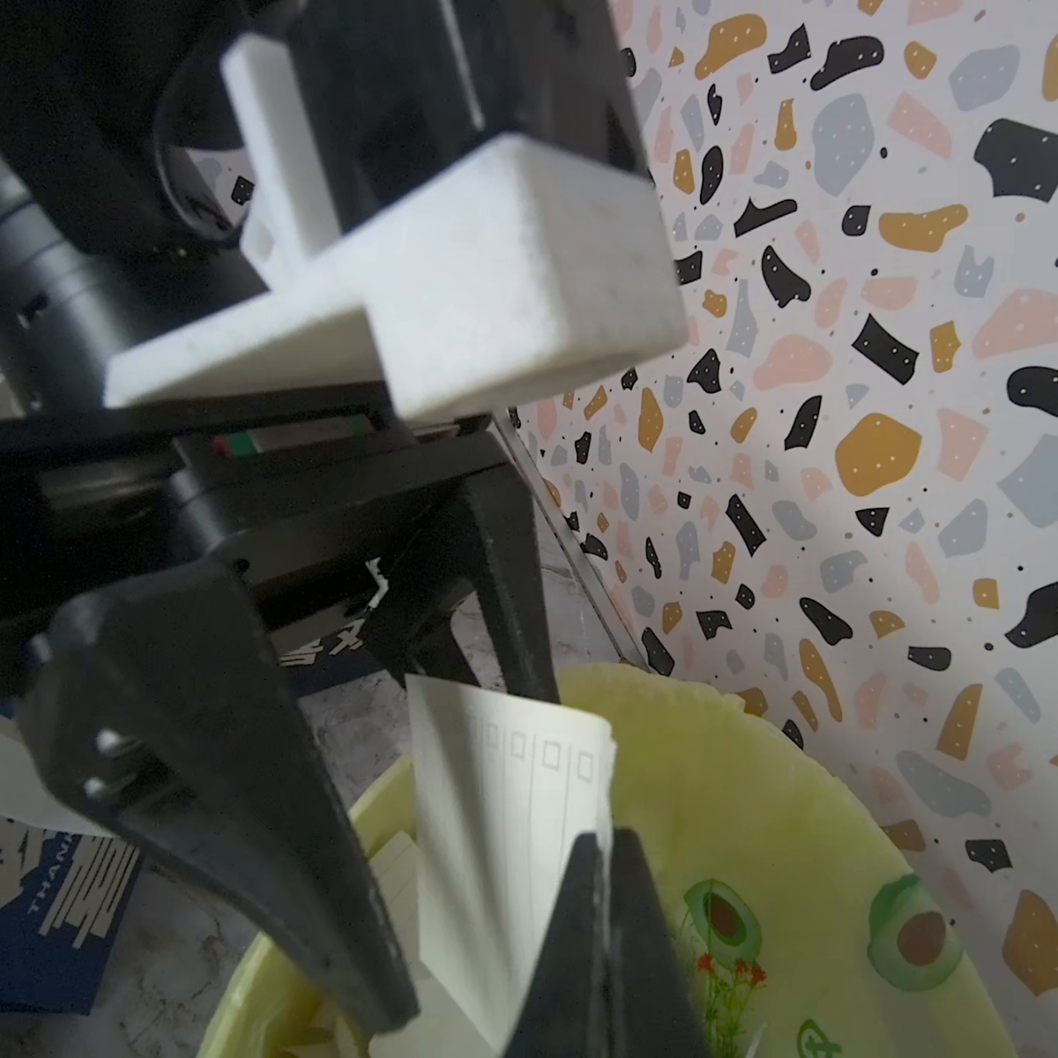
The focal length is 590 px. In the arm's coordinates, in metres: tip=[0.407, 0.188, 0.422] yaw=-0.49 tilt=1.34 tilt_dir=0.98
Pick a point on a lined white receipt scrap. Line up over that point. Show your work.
Lined white receipt scrap: pixel (510, 758)
Where the gripper would land: (519, 955)
Offset right in the image ≈ -0.015 m
Offset up in the image ≈ 0.020 m
Image right, in the arm's axes = (cos(yaw), sin(yaw)) = (cos(-0.49), sin(-0.49)) = (0.882, -0.471)
Image up, in the arm's axes = (-sin(yaw), cos(yaw)) = (0.471, 0.882)
Move = offset right * image right + offset up * image up = -0.015 * (0.882, -0.471) + 0.020 * (0.471, 0.882) = (-0.004, 0.025) m
Target = tip + move = (0.407, 0.188) + (-0.004, 0.025) = (0.403, 0.213) m
Distance to move = sqrt((-0.004)^2 + 0.025^2) = 0.025 m
Lined up before moving (within 0.02 m)? 0.025 >= 0.02, so no
